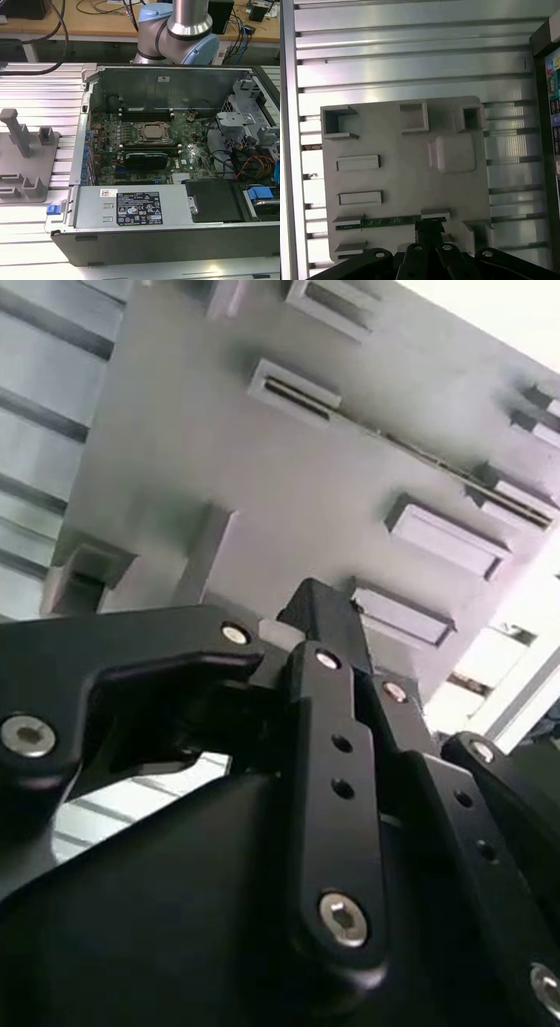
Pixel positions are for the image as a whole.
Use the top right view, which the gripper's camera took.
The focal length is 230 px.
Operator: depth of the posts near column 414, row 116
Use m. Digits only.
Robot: 0.309
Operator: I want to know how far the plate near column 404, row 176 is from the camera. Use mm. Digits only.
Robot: 306
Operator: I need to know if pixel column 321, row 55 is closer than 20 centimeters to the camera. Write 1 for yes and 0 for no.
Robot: 0
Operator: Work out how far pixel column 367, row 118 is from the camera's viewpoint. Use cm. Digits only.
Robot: 30.8
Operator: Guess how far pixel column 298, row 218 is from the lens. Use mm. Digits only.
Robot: 303
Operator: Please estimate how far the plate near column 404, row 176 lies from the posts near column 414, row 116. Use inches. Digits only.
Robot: 3.1
